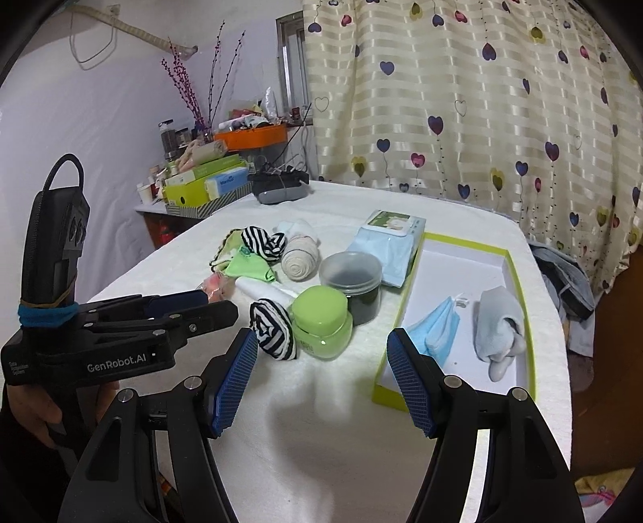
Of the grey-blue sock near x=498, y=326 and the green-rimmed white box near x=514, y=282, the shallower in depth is the grey-blue sock.
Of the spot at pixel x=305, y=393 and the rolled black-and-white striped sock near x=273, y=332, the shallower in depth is the spot at pixel x=305, y=393.
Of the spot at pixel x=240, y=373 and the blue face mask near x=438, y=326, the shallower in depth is the spot at pixel x=240, y=373.
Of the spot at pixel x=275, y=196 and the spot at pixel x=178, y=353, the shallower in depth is the spot at pixel x=178, y=353.
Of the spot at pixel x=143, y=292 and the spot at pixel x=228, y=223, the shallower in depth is the spot at pixel x=143, y=292.
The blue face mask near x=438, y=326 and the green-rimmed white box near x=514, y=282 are 161 mm apart.
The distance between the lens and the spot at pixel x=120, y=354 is 82 mm.
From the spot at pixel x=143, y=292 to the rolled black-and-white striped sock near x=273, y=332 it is 288 mm.
